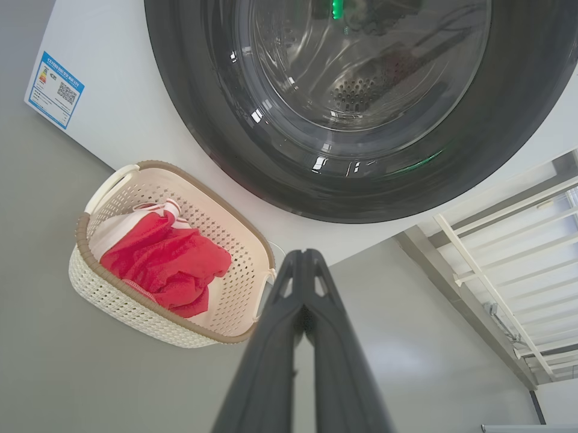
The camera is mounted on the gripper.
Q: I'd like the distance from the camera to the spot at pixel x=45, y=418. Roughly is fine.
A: Close to 34 cm.
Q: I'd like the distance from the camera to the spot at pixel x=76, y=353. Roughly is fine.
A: Close to 40 cm.
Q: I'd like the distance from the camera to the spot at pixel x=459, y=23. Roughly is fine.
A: Close to 31 cm.
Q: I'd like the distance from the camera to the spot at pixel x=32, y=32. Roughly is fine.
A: Close to 58 cm.
